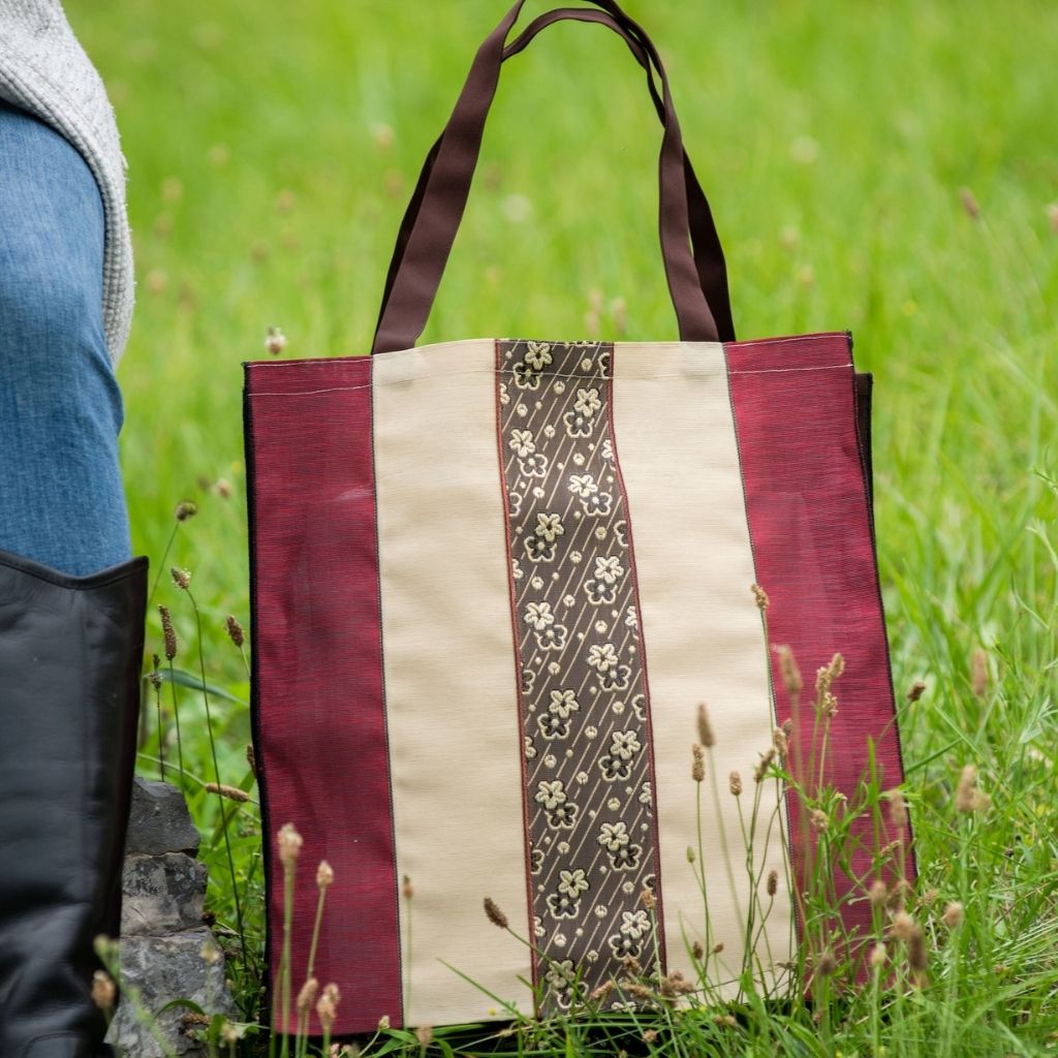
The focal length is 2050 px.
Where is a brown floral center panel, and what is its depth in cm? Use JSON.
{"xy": [577, 668], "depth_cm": 126.8}
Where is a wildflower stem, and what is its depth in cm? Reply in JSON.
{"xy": [218, 779], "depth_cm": 135.8}
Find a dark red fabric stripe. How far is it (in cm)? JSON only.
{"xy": [324, 675], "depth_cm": 126.0}
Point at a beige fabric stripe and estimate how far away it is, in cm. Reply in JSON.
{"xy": [452, 679], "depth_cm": 125.9}
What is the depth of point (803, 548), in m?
1.308
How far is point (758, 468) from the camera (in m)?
1.314
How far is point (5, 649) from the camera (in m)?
1.137
